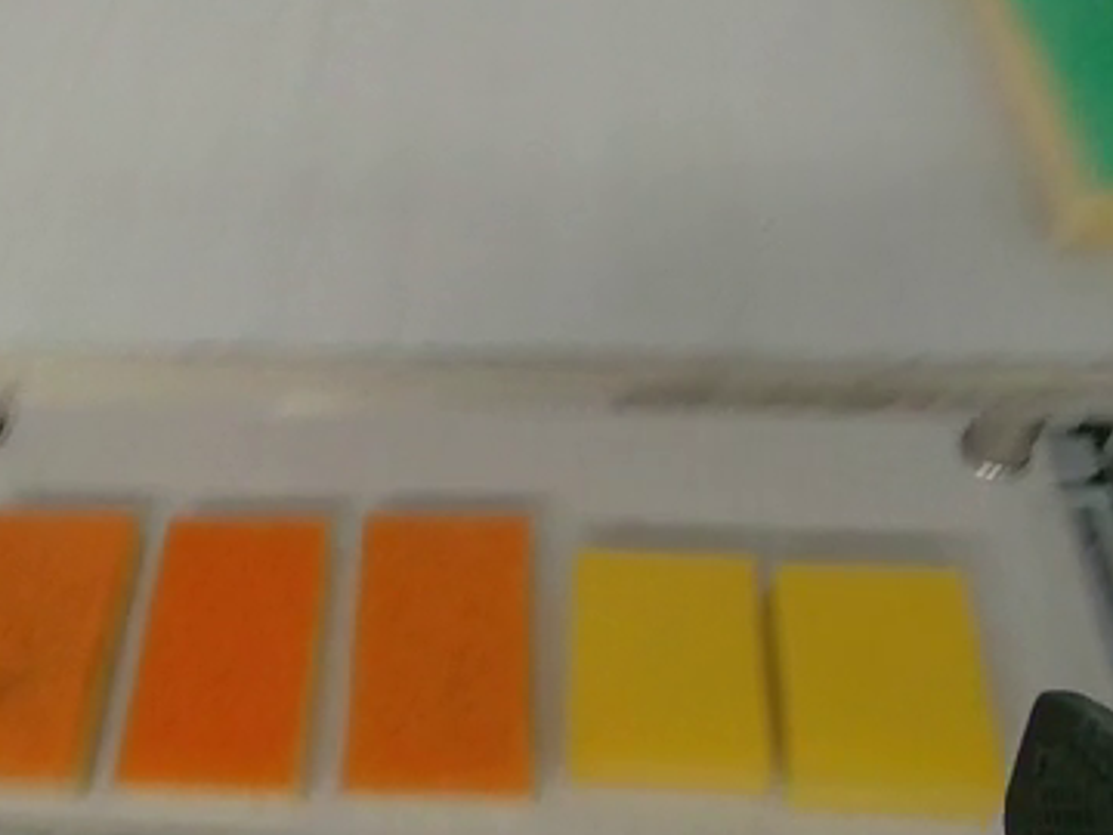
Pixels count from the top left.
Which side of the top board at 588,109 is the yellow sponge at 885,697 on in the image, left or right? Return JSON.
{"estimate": "right"}
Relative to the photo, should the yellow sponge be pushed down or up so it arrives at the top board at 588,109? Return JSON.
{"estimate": "up"}
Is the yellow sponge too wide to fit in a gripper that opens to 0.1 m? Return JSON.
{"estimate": false}
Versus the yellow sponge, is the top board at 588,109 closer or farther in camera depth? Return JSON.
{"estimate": "closer"}
